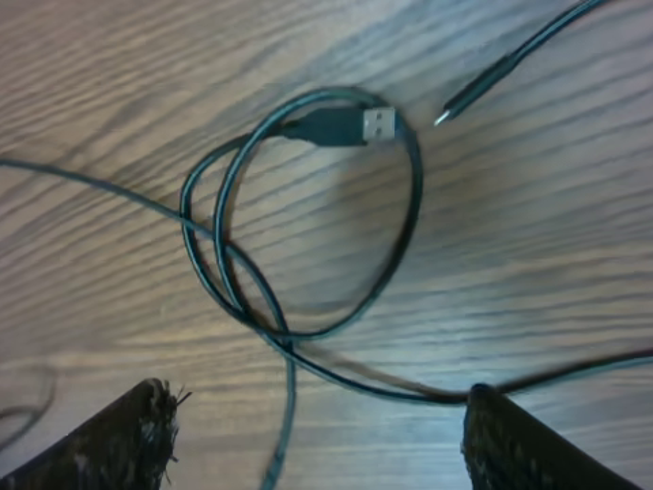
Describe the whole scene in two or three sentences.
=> Dark cables lie on a brown wooden surface, one of them looped around and ending in a USB plug with a silver metal tip. Another cable's thin connector end is at the upper right, and a blurry dark cable is at the lower left. Two dark gripper fingers reach in from the bottom of the view.
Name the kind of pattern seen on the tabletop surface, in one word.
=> Woodgrain
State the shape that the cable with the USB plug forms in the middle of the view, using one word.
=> Loop
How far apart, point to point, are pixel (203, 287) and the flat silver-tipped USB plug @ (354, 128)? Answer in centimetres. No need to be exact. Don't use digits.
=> Eleven centimetres
